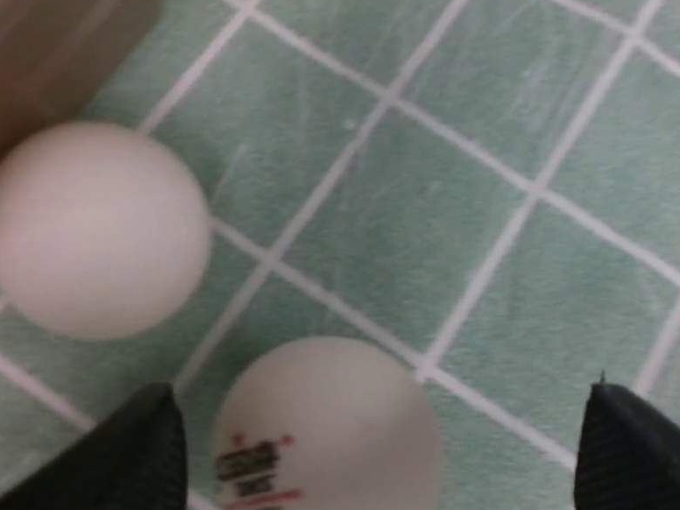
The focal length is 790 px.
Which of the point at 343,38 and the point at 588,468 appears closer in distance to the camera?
the point at 588,468

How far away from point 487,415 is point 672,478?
0.240 ft

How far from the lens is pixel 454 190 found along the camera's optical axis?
174 mm

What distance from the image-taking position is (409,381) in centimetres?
13.0

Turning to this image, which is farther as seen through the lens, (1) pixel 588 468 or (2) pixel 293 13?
(2) pixel 293 13

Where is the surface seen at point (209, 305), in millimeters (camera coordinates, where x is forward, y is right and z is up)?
(163, -27, -10)

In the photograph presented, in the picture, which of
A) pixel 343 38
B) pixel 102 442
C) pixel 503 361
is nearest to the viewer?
pixel 102 442

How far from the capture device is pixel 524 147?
0.584ft

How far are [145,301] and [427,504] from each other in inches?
2.25

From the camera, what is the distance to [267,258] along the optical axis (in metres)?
0.167

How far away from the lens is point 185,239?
0.140m

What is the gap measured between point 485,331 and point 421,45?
2.73 inches

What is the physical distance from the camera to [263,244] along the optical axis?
0.168 metres

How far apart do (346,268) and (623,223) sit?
2.46 inches

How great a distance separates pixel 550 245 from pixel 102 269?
94mm

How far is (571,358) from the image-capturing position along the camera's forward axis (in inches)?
6.44

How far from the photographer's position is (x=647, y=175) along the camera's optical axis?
0.582 ft

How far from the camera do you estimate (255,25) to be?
184mm

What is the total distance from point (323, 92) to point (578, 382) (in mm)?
84

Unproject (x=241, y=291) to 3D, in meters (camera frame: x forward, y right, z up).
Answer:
(0.165, -0.020, -0.008)

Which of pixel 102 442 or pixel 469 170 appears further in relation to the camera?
pixel 469 170

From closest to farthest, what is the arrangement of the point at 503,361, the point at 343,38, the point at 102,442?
the point at 102,442 → the point at 503,361 → the point at 343,38

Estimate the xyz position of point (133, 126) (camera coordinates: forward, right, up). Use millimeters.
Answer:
(174, -45, 28)
